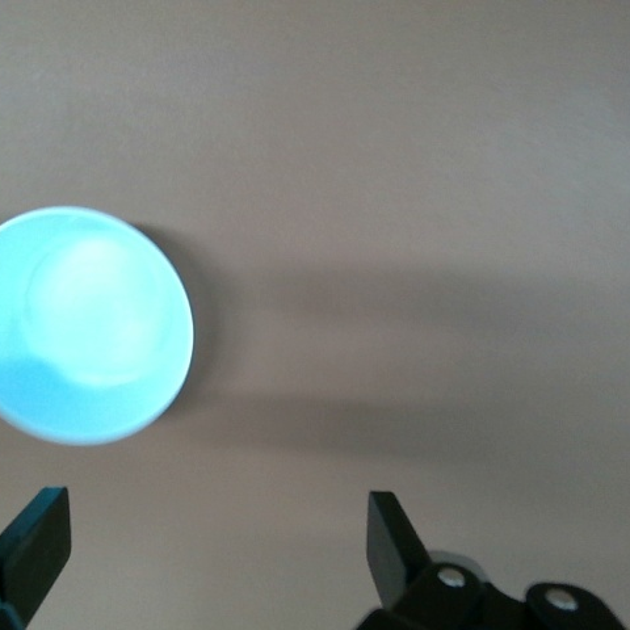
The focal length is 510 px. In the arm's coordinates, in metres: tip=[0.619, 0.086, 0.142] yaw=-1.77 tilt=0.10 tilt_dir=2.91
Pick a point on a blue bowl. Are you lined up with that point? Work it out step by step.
Blue bowl: at (72, 326)
Where the gripper would land: (236, 366)
Offset right in the image ≈ -0.094 m
Offset up in the image ≈ 0.027 m
Image right, in the arm's axes = (cos(yaw), sin(yaw)) = (cos(-1.77), sin(-1.77)) = (-0.198, -0.980)
Image up, in the arm's axes = (-sin(yaw), cos(yaw)) = (0.980, -0.198)
Move = offset right * image right + offset up * image up = -0.094 * (-0.198, -0.980) + 0.027 * (0.980, -0.198) = (0.045, 0.087) m
Target = tip + move = (0.619, 0.086) + (0.045, 0.087) = (0.664, 0.173) m
Length of the move = sqrt(0.045^2 + 0.087^2) = 0.098 m
Lined up (within 0.02 m)? 0.098 >= 0.02, so no
